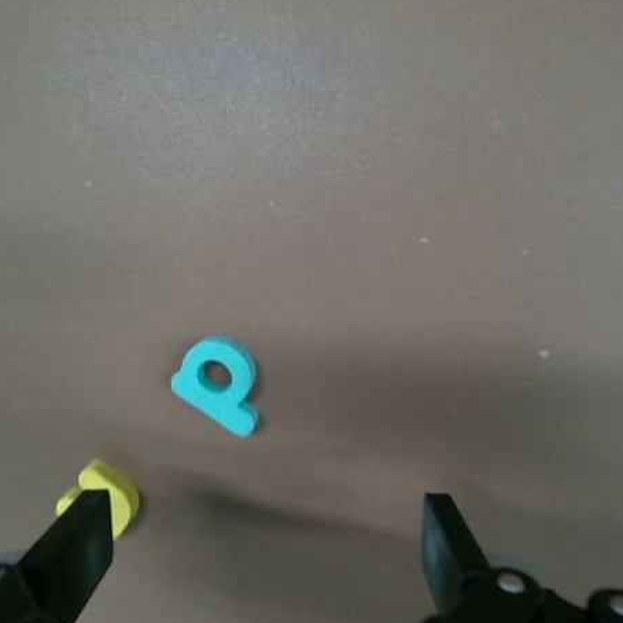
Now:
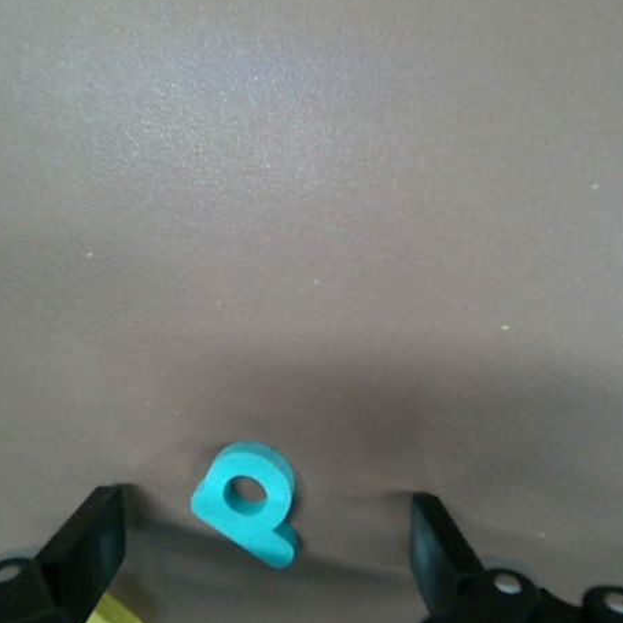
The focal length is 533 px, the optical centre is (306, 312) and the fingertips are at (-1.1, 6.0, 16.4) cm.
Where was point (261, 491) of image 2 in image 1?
[229, 376]
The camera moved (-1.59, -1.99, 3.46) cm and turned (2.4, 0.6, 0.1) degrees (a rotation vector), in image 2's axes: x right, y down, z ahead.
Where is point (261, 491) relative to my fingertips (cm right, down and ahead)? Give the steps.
Same point in image 1: (229, 376)
Lens distortion: small
Without the rotation = (229, 376) rotated by (-2.4, -0.6, -0.1) degrees = (223, 399)
Shift in y = 399 - 491 = -92 px
Pixels from centre = 399 - 312 = 87 px
Depth = (focal length * move down - pixels from centre * move ahead) / shift = (533 * (-1.99) - 87 * 3.46) / (-92) = (-1060.67 - 301.02) / (-92) = -1361.69 / (-92) = 14.8 cm
Right of the camera = (x - centre x) * depth / focal length = (261 - 306) * 14.8 / 533 = -1.2 cm
Down from the camera = (y - centre y) * depth / focal length = (491 - 312) * 14.8 / 533 = 5.0 cm
From the fingertips = (right, down, depth) - fingertips = (-1.2, 5.0, 14.8) - (-1.1, 6.0, 16.4) = (-0.1, -1.0, -1.6) cm
Is that point where the fingertips would close? maybe
